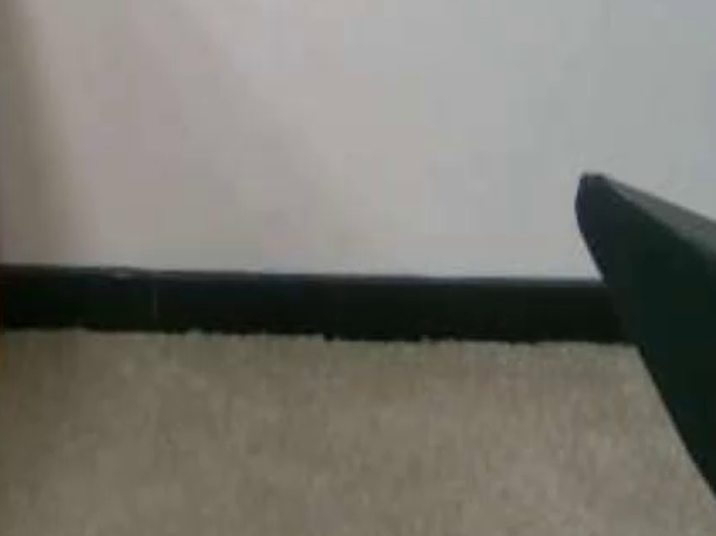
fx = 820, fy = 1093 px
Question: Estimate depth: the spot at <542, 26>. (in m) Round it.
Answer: Around 0.73 meters.

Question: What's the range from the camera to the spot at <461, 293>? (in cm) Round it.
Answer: Its depth is about 82 centimeters.

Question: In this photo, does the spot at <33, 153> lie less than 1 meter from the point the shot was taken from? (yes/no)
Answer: Yes

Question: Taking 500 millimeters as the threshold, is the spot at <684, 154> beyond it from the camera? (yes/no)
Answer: Yes

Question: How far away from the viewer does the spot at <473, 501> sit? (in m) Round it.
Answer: I'd estimate 0.70 meters.

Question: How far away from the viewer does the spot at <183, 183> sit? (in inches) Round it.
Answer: That's 30 inches.

